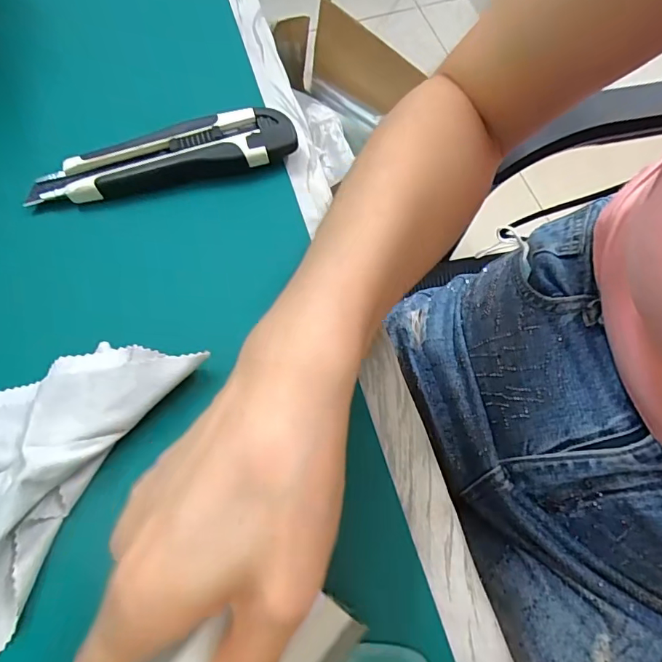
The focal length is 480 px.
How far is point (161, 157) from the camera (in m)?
0.29
